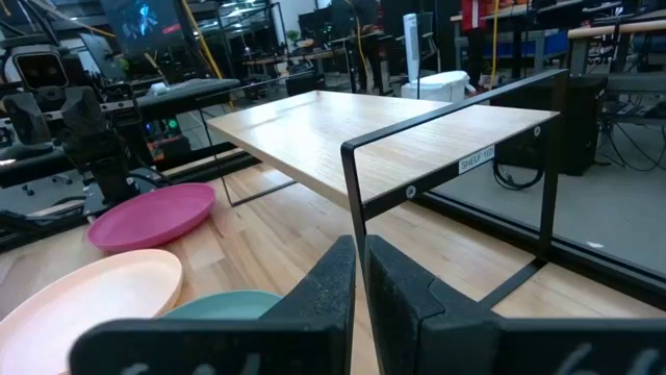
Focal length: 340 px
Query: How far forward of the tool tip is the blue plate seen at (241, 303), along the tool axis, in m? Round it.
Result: 0.18 meters
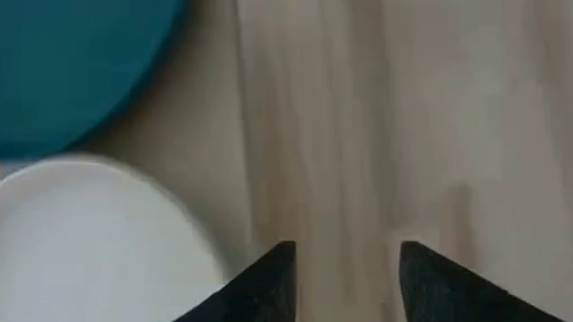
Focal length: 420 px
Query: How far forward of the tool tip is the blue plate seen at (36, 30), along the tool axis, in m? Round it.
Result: 0.16 meters
